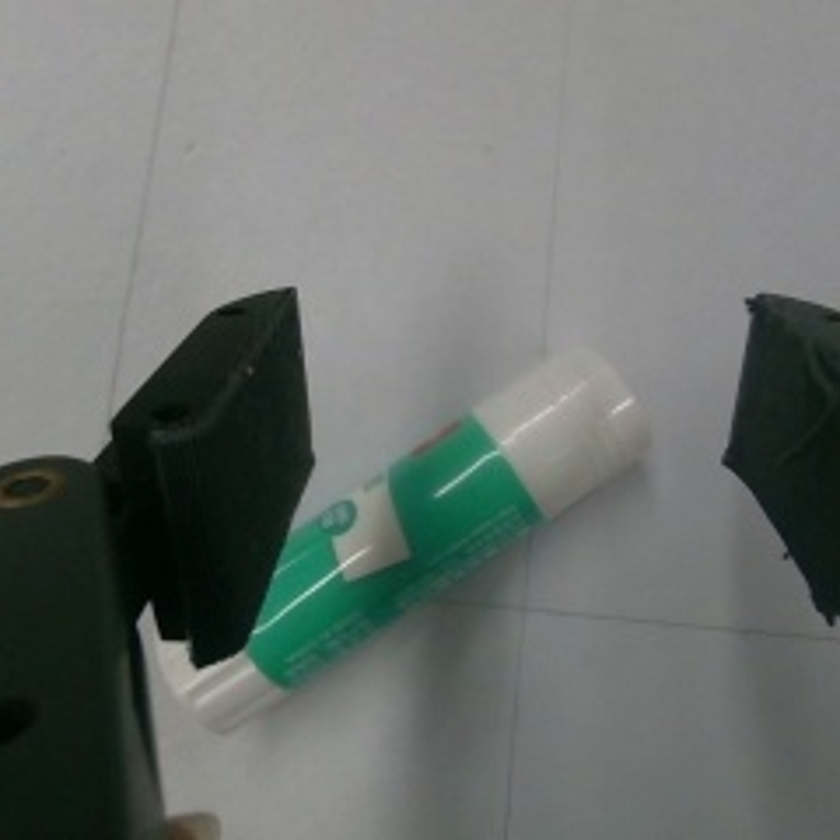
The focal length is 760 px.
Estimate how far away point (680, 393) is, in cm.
16.2
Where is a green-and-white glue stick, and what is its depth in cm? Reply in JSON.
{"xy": [540, 446], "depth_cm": 14.1}
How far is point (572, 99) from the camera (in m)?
0.173
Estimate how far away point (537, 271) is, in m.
0.167
